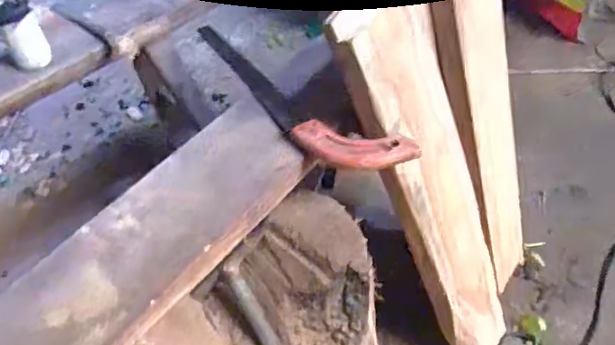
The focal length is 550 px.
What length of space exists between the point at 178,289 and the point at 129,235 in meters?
0.10

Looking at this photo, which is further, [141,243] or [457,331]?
[457,331]

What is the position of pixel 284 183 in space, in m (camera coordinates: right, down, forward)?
(-0.027, 0.013, 0.650)

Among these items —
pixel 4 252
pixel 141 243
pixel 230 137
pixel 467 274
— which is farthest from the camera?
pixel 4 252

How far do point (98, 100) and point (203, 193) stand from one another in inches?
42.55

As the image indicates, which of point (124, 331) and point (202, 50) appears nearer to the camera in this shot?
point (124, 331)

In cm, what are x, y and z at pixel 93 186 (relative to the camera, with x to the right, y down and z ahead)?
(-52.2, 3.4, 135.2)

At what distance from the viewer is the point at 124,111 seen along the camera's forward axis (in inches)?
60.75

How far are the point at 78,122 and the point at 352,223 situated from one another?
1094mm

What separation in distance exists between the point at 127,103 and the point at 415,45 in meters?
1.09

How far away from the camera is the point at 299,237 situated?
27.23 inches

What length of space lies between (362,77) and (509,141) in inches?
17.18

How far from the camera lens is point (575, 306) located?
1.01 metres

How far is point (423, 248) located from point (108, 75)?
1242 millimetres

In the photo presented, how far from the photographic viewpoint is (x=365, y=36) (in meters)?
0.61

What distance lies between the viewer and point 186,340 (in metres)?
0.68

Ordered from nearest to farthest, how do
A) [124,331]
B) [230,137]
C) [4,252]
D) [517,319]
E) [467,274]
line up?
[124,331] < [230,137] < [467,274] < [517,319] < [4,252]

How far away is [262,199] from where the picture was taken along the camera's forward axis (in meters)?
0.63

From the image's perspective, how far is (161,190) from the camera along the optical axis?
0.65 m

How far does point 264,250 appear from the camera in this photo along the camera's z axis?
0.73m

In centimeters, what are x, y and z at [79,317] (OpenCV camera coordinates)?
(-21.9, 14.0, 53.2)

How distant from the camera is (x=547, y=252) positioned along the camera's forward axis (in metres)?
1.10
